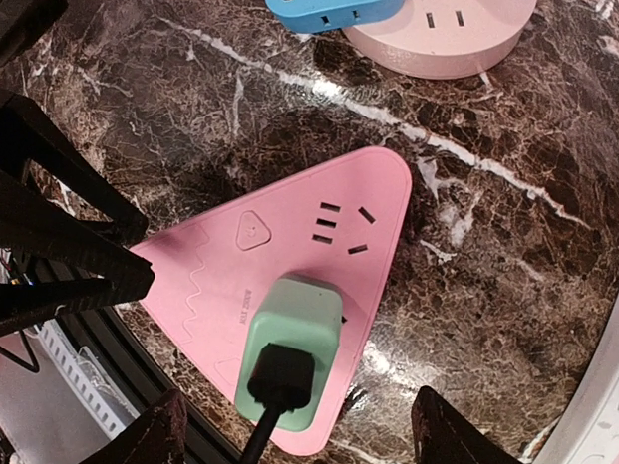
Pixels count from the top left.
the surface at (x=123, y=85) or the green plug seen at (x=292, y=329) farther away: surface at (x=123, y=85)
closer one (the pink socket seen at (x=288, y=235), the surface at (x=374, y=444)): pink socket seen at (x=288, y=235)
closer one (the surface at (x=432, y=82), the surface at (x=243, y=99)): surface at (x=432, y=82)
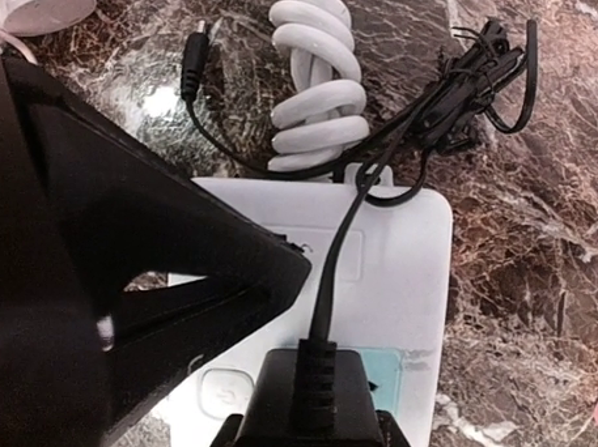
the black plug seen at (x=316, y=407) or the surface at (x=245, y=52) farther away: surface at (x=245, y=52)
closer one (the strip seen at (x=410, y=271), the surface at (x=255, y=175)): strip seen at (x=410, y=271)
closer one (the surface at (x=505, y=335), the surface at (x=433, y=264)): surface at (x=433, y=264)
